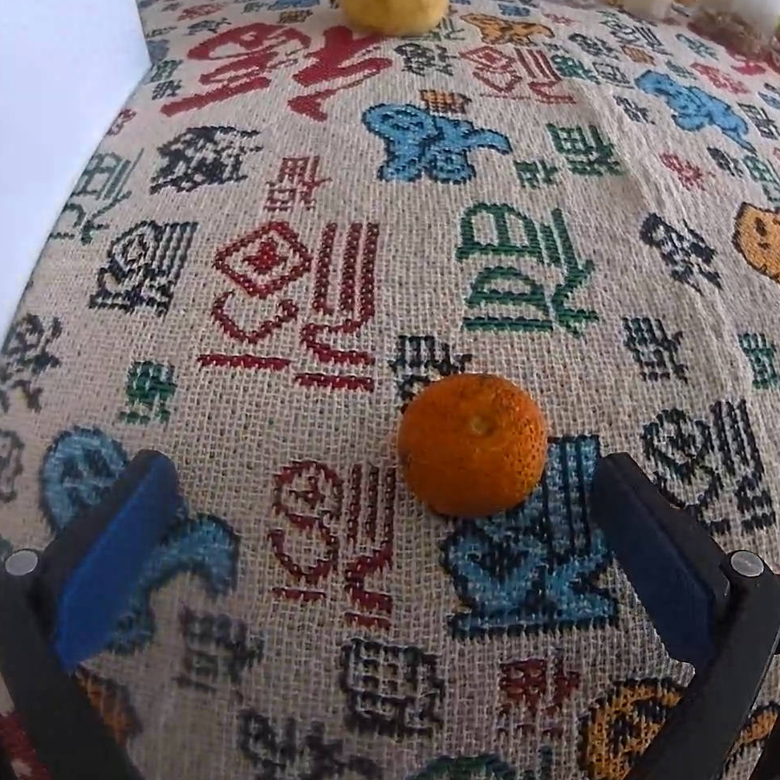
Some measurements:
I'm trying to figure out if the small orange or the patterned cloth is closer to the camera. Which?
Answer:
small orange
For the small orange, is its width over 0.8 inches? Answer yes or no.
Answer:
Yes
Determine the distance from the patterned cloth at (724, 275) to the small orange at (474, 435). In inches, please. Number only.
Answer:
4.9
